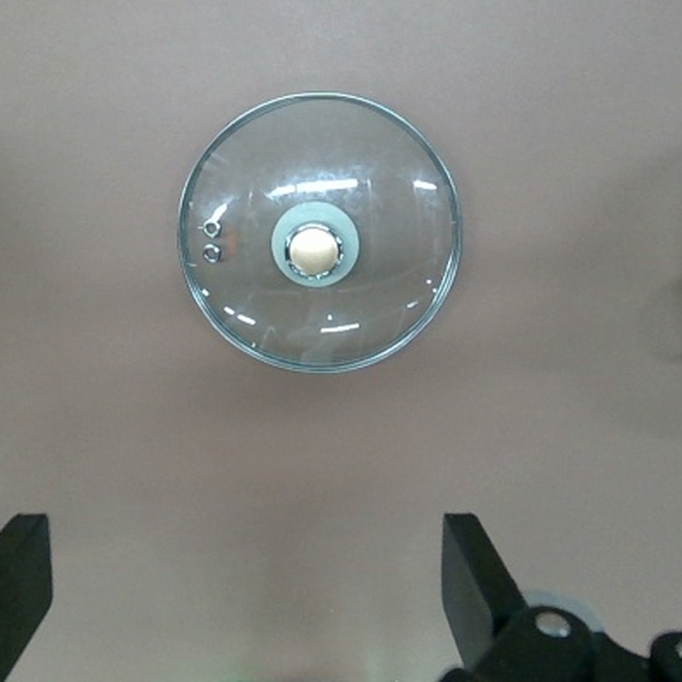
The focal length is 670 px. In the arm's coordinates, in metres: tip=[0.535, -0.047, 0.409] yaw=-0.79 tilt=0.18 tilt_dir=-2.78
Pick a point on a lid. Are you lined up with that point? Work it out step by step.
Lid: at (322, 213)
Going straight down, the gripper lands at: (311, 238)
Offset right in the image ≈ 0.008 m
Offset up in the image ≈ 0.015 m
Image right, in the arm's axes = (cos(yaw), sin(yaw)) = (cos(-0.79), sin(-0.79)) = (0.704, -0.710)
Image up, in the arm's axes = (-sin(yaw), cos(yaw)) = (0.710, 0.704)
Move = offset right × image right + offset up × image up = 0.008 × (0.704, -0.710) + 0.015 × (0.710, 0.704) = (0.016, 0.005) m
Target = tip + move = (0.535, -0.047) + (0.016, 0.005) = (0.551, -0.042) m
Length of the move = √(0.016² + 0.005²) = 0.017 m
Lined up (within 0.02 m)? 0.017 < 0.02, so yes
